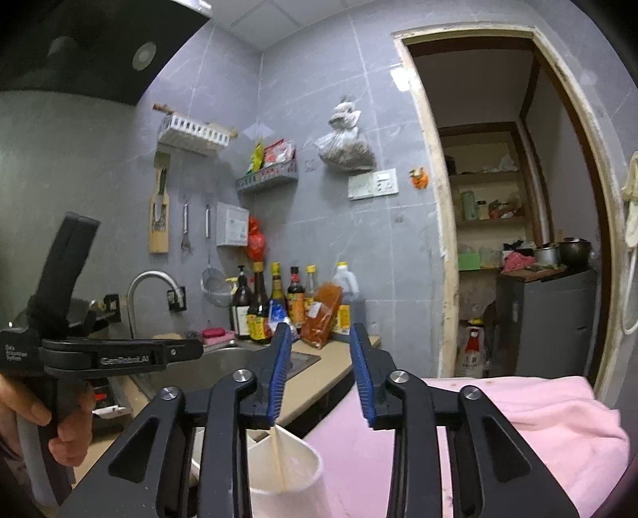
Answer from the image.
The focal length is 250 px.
[request] Report the depth value at pixel column 162, row 184. Give it in centimeters. Roughly is fine. Tell me briefly.
[reply] It's roughly 66 cm from the lens.
[request] If you measured from the camera, would pixel column 148, row 183 or pixel column 293, row 108 be closer? Tell me briefly.
[reply] It's pixel column 148, row 183.
[request] Would you say pixel column 228, row 211 or pixel column 344, row 344 is farther from the camera? Tell me briefly.
[reply] My answer is pixel column 228, row 211.
[request] What's the z-distance of pixel column 377, row 166 from the camera? Give it in centimeters. Roughly is fine. Tell me briefly.
[reply] It's roughly 76 cm from the lens.
